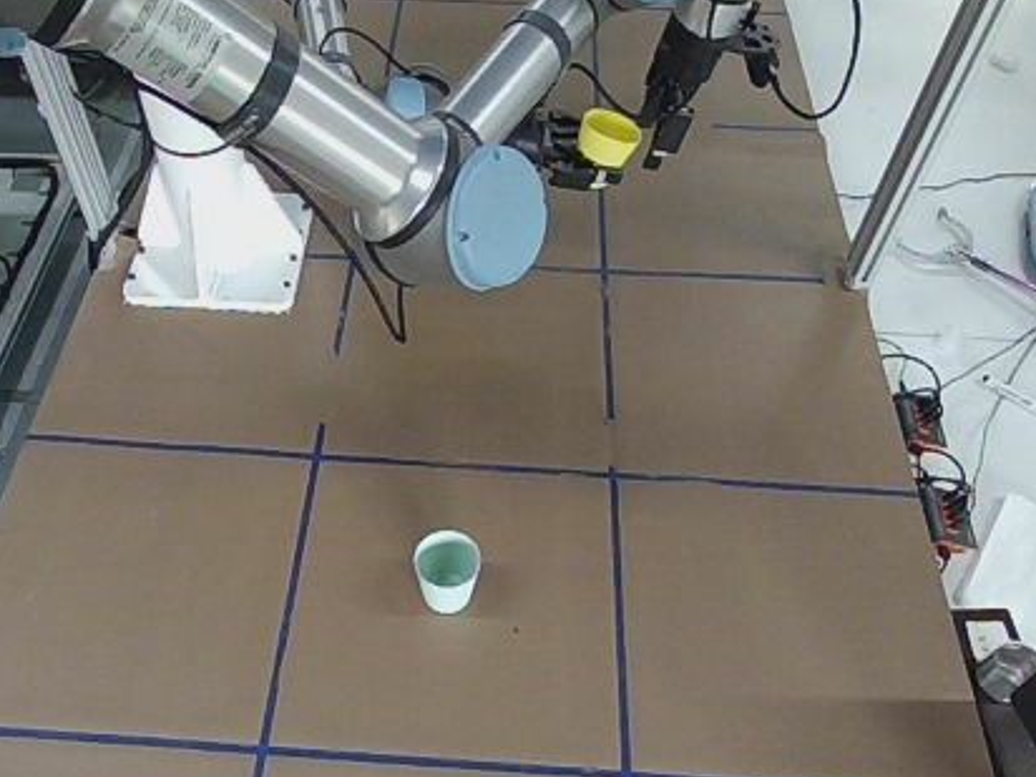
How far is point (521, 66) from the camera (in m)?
0.966
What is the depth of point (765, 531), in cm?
118.7
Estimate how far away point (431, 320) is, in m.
1.400
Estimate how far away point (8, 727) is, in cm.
103.6
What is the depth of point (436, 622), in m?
1.108
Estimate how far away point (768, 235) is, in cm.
151.4
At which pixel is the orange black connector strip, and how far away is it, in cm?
(946, 506), 128.1 cm
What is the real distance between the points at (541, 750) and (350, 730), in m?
0.213
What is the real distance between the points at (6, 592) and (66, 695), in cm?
16.5
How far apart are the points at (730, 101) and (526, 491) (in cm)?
98.5
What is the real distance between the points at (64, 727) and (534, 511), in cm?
61.4
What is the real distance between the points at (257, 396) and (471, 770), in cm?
60.8
